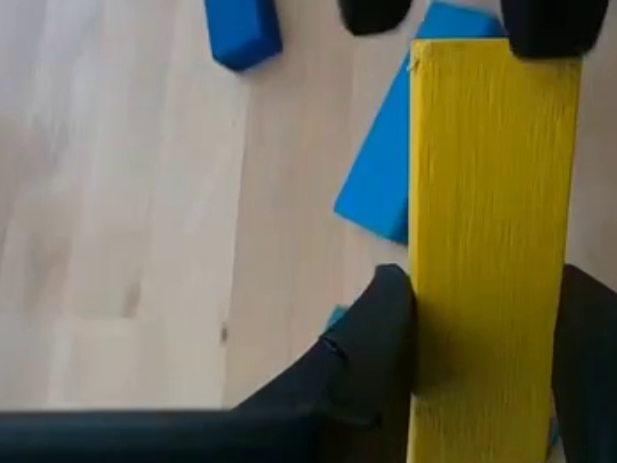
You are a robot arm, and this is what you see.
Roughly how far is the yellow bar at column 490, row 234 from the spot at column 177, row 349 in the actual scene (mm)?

168 millimetres

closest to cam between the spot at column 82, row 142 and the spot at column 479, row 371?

The spot at column 479, row 371

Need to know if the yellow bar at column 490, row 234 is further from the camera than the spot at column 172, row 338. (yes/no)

No

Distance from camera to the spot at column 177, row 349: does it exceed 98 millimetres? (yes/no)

Yes

